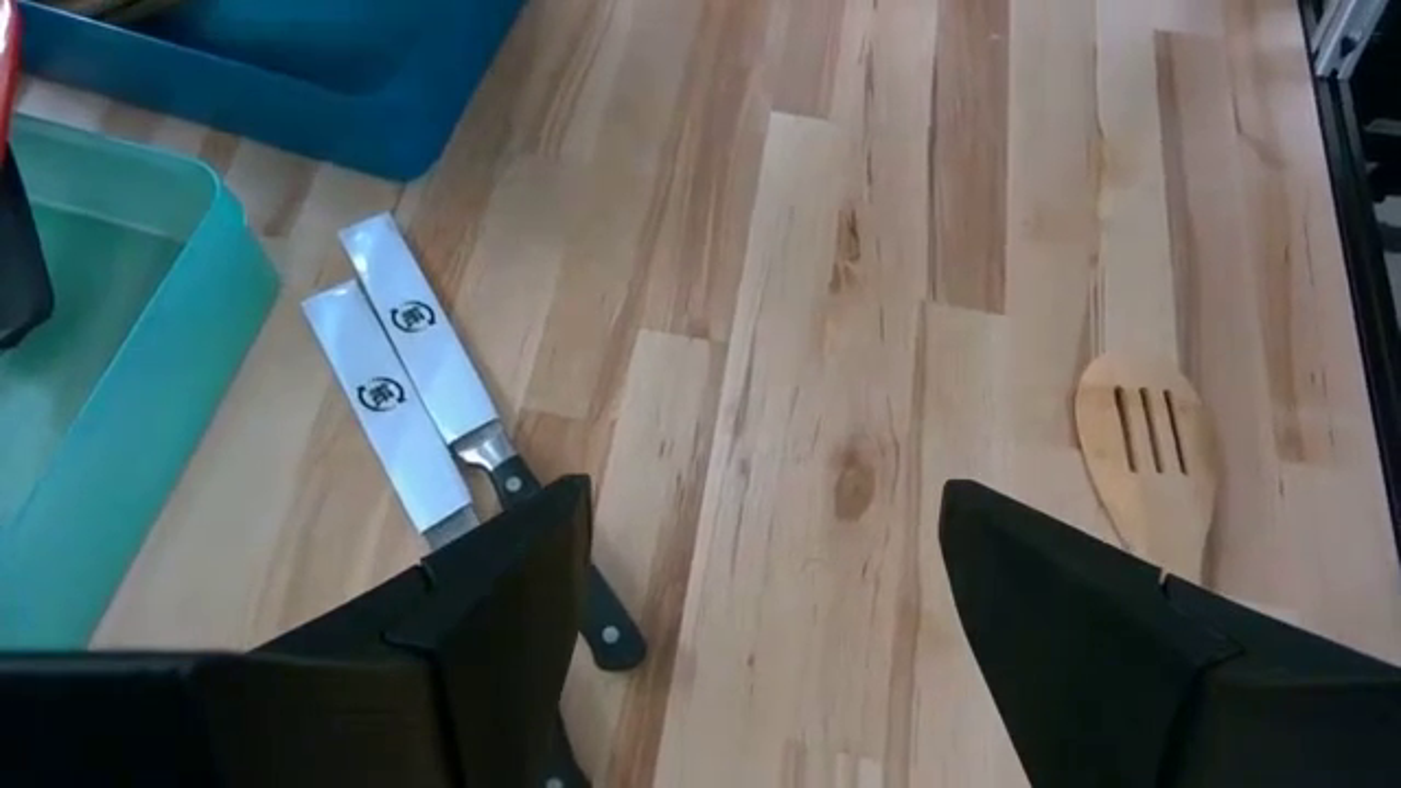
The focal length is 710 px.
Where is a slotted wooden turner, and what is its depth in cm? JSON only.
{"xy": [1141, 447], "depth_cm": 32.7}
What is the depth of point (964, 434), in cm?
32.8
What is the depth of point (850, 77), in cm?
39.9
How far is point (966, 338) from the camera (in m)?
0.345
